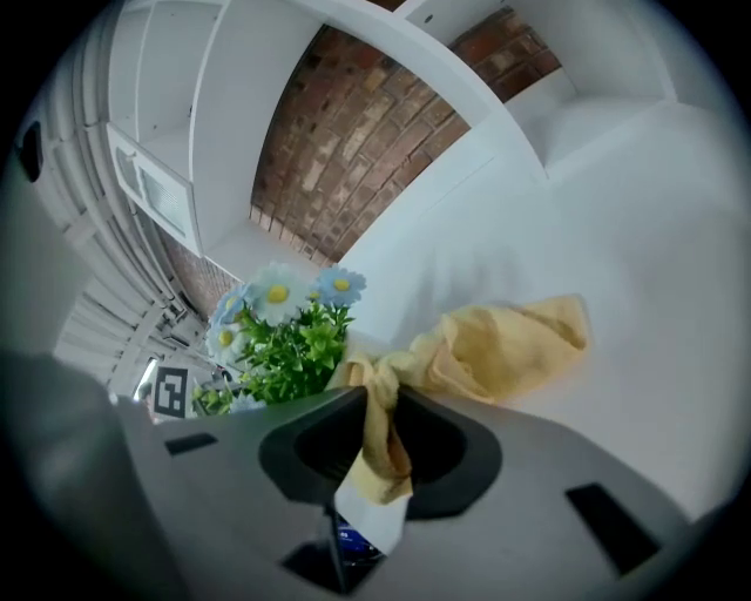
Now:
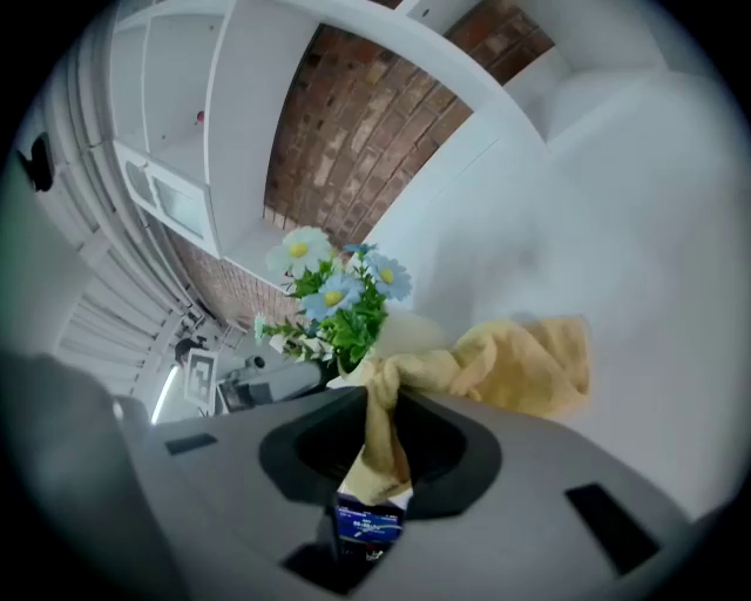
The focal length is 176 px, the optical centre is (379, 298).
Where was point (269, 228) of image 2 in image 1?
[254, 228]
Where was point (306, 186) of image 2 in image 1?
[295, 189]
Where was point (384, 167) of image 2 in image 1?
[375, 177]
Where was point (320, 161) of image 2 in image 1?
[311, 165]
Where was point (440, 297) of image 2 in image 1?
[417, 325]
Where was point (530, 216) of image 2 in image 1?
[518, 250]
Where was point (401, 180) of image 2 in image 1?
[392, 191]
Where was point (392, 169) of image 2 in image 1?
[383, 180]
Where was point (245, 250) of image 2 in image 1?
[227, 251]
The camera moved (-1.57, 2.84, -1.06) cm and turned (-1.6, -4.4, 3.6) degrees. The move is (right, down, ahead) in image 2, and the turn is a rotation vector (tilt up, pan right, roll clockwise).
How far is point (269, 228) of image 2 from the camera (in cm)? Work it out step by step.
In image 1: (254, 228)
Lens distortion: too large to triangulate
Depth by eye ≈ 65.2 cm
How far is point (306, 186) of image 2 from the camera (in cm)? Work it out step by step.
In image 1: (295, 189)
Lens distortion: too large to triangulate
Depth by eye ≈ 58.0 cm
